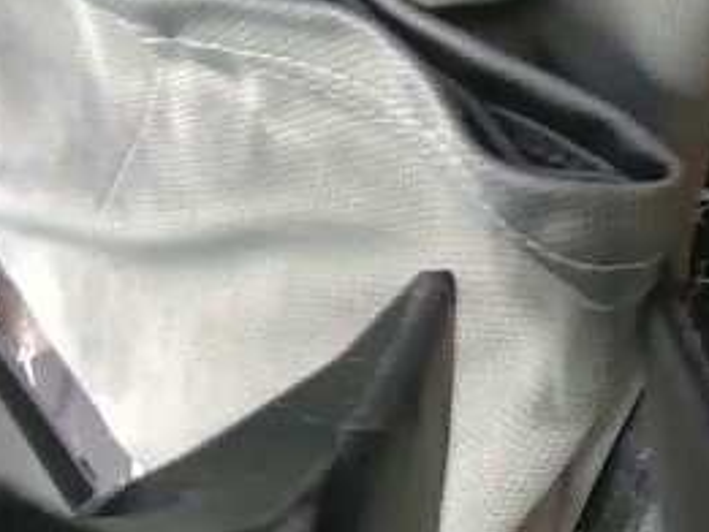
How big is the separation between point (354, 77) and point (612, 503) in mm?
81

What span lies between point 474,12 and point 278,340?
0.093m

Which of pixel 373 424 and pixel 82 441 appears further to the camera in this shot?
pixel 82 441

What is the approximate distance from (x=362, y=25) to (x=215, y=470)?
82 millimetres

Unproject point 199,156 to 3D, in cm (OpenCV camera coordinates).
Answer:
(-2.8, -2.1, 20.8)

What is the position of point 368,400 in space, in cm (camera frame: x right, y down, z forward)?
(0.2, 1.2, 10.0)

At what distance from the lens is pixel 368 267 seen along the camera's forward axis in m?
0.183

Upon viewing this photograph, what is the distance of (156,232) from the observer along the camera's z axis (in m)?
0.231

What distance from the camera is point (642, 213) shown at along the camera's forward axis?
12.9 centimetres

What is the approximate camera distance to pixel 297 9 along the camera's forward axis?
15.7 centimetres

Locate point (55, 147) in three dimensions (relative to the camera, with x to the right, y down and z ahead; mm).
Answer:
(-68, -28, 261)

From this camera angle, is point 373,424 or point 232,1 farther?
point 232,1

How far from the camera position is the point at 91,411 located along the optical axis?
390mm

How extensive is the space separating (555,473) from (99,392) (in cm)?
16.9

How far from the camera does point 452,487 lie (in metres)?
0.175

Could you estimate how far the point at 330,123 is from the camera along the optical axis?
17.2cm

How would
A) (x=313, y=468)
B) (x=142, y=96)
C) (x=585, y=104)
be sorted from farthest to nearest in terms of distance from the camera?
1. (x=142, y=96)
2. (x=585, y=104)
3. (x=313, y=468)

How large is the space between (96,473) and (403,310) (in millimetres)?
306

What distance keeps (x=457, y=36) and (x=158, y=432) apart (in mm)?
164

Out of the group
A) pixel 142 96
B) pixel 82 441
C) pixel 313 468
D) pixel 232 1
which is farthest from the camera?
pixel 82 441

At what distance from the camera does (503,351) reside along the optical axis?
0.158 metres

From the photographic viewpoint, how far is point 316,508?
74mm

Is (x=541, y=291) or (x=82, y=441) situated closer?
(x=541, y=291)
